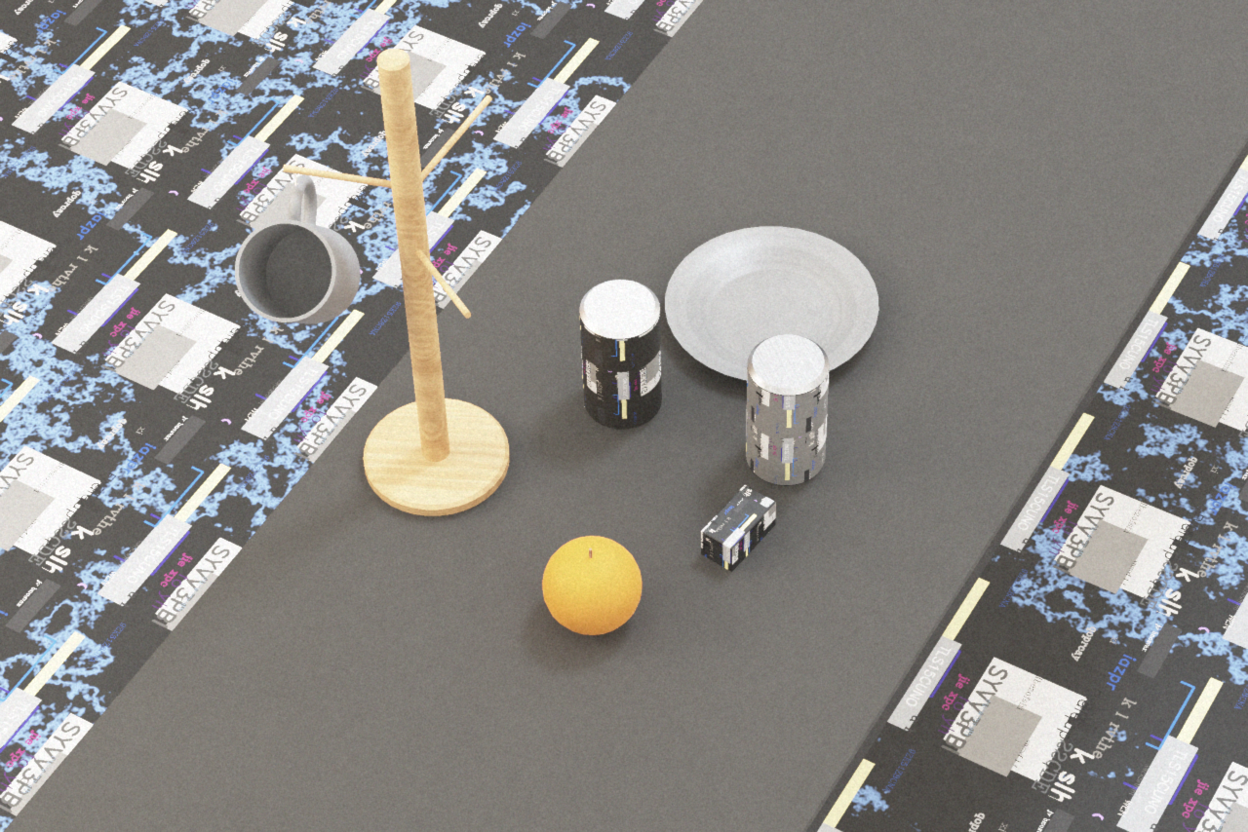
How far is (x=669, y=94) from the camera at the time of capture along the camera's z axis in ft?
9.138

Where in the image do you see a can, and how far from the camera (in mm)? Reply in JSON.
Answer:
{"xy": [787, 409], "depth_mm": 2395}

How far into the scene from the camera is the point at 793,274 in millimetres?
2626

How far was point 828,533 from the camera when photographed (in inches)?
96.05

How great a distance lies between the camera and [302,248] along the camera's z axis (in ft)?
7.679

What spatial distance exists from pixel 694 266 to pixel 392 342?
0.935 m

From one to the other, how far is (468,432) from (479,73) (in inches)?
53.76

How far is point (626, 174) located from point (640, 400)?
12.12 inches

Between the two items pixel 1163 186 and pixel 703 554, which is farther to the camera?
pixel 1163 186

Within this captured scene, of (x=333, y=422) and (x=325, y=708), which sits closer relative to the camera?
(x=325, y=708)

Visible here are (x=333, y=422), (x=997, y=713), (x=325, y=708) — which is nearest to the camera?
(x=325, y=708)

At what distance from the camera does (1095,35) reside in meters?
2.826

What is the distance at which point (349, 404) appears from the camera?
11.251 ft

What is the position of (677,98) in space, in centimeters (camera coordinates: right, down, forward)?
(5.0, -29.6, 278.2)

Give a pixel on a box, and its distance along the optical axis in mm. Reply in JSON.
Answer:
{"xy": [738, 528], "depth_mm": 2405}

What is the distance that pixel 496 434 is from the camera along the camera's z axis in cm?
249.9

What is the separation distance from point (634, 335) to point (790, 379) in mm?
136

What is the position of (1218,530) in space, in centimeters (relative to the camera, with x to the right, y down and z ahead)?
(65.3, 12.6, 328.0)

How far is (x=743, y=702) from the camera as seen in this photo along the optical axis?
233.1 cm
